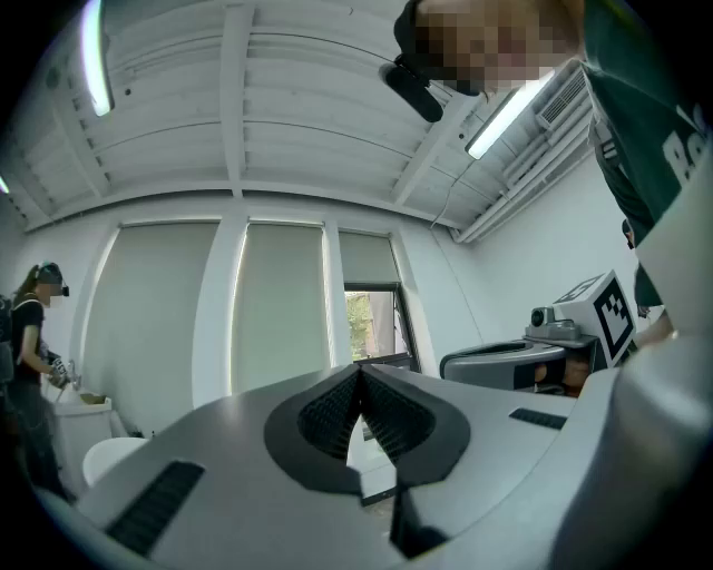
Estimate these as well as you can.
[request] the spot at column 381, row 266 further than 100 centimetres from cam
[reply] Yes.
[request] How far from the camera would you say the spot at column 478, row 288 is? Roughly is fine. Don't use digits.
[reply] One hundred eighty-seven centimetres.
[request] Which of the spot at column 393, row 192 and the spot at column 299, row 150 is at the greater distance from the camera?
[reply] The spot at column 393, row 192.
